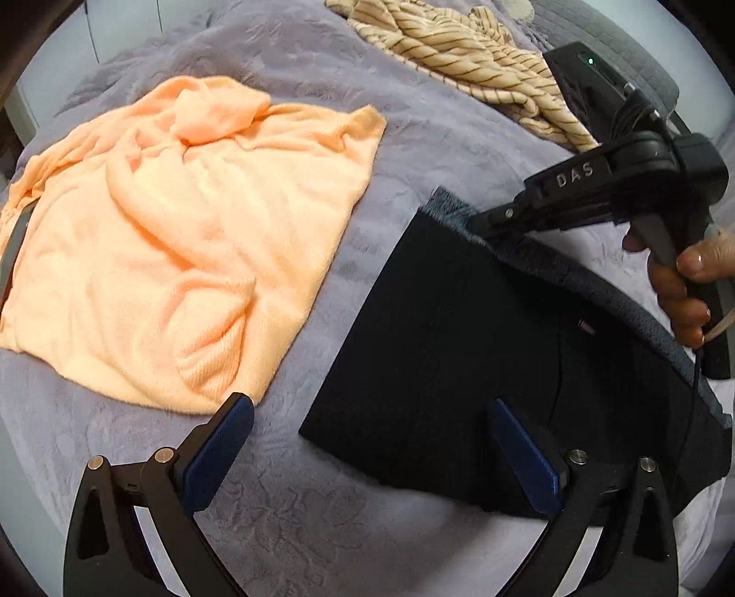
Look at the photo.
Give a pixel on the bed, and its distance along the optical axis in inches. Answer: [414, 138], 7.6 in
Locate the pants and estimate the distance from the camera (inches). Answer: [460, 345], 4.9 in
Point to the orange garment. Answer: [184, 239]
